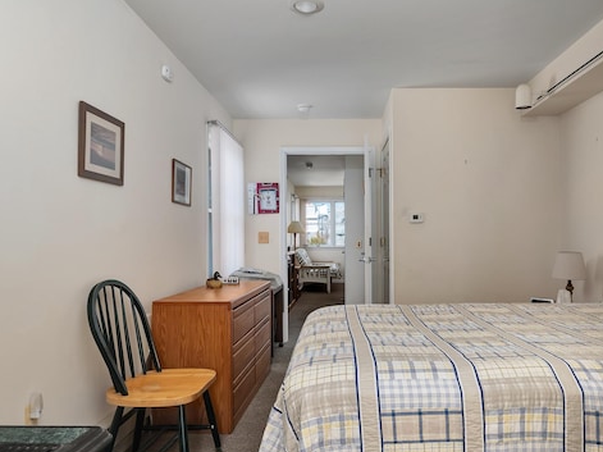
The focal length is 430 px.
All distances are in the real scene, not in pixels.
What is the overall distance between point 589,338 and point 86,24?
2679 mm

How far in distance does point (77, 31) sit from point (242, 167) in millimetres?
2784

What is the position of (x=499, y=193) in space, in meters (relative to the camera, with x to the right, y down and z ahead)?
(1.79, -0.29, 3.78)

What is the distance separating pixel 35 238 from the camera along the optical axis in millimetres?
1821

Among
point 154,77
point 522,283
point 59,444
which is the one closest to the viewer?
point 59,444

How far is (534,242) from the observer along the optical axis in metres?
3.73

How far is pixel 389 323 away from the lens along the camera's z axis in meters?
2.14

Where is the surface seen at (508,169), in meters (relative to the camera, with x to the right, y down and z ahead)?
(1.87, -0.51, 3.76)

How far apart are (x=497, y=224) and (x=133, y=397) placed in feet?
10.4

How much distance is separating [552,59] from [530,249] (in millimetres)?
1592

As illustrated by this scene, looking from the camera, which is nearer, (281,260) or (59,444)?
(59,444)

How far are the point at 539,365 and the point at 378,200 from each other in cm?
344

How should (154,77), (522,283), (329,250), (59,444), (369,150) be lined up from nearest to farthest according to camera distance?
(59,444)
(154,77)
(522,283)
(369,150)
(329,250)

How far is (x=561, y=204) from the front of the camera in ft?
12.1

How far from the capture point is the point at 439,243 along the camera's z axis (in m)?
3.83

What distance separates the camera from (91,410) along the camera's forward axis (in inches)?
88.8

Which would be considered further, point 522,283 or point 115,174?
point 522,283

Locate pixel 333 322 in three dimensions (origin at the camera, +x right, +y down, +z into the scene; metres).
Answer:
(0.17, 0.48, 2.17)

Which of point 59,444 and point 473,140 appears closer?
point 59,444

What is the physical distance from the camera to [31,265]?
1.80 meters

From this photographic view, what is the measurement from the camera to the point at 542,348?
5.15ft

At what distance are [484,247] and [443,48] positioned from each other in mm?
1778

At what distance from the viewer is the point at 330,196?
10.2 m
